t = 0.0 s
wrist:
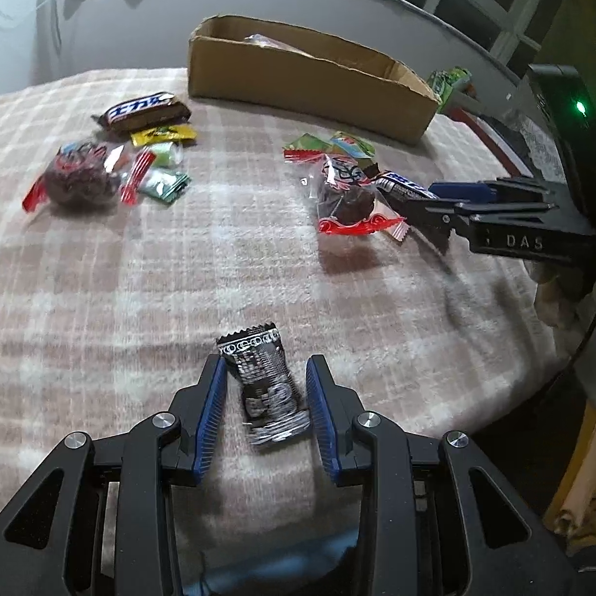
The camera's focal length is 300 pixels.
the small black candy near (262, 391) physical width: 0.021 m
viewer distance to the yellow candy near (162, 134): 0.188 m
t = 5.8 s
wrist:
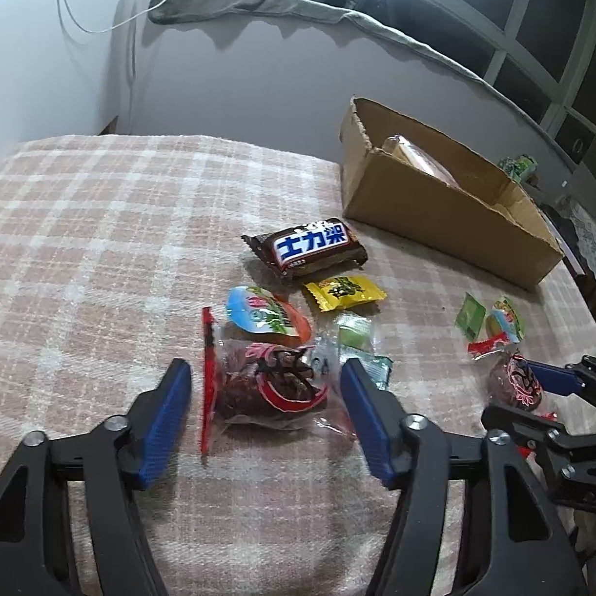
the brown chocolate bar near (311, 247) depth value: 0.170 m
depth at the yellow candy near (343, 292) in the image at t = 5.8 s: 0.168 m
